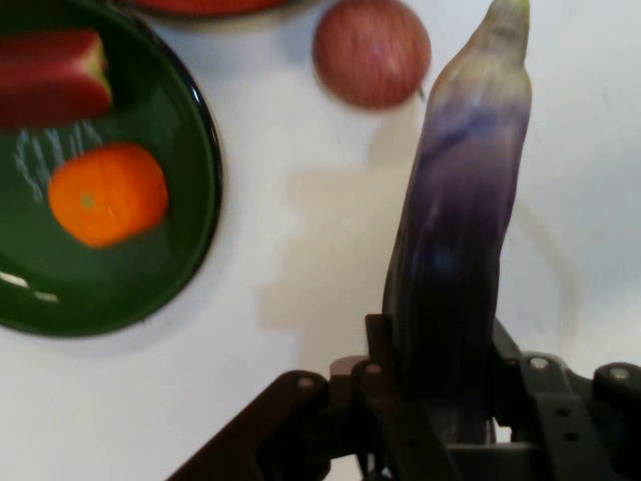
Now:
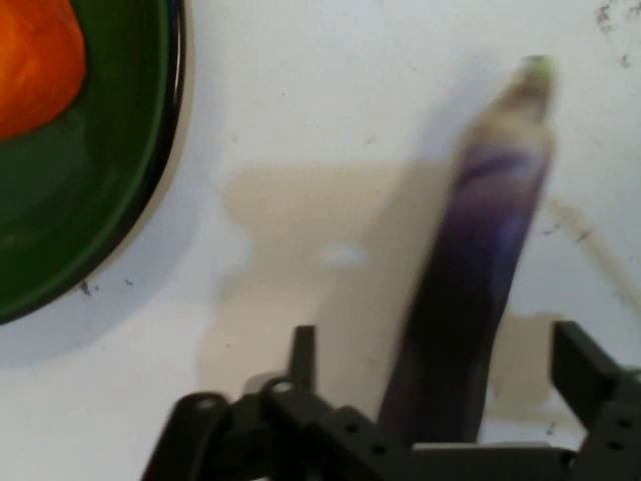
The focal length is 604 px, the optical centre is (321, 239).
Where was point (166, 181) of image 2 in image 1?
[201, 269]
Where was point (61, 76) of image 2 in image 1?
[155, 215]
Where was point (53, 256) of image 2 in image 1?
[132, 303]
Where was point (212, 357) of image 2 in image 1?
[211, 373]
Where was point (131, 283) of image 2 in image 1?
[170, 321]
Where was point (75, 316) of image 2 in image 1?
[136, 336]
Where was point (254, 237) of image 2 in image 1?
[246, 308]
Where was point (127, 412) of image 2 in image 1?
[156, 397]
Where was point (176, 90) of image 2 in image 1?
[214, 227]
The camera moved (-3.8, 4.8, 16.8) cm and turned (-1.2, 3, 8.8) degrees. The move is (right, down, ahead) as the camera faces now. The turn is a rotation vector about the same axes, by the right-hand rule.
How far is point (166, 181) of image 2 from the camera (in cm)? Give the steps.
In image 1: (201, 269)
Lens distortion: small
Corrected for the turn = (201, 269) rotated by (1.2, -3, -8.8) degrees = (173, 277)
Parallax in y = 277 − 181 = 96 px
Pixels from centre = 277 − 239 = 38 px
Depth = (focal length × move down − pixels from centre × move ahead) / parallax = (604 × 4.8 − 38 × 16.8) / 96 = (2899.2 − 638.4) / 96 = 2260.8 / 96 = 23.6 cm
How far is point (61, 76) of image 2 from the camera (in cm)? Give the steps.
In image 1: (155, 215)
Lens distortion: small
Corrected for the turn = (155, 215) rotated by (1.2, -3, -8.8) degrees = (118, 230)
Parallax in y = 230 − 76 = 154 px
Pixels from centre = 230 − 239 = -9 px
Depth = (focal length × move down − pixels from centre × move ahead) / parallax = (604 × 4.8 − (-9) × 16.8) / 154 = (2899.2 − (-151.2)) / 154 = 3050.4 / 154 = 19.8 cm
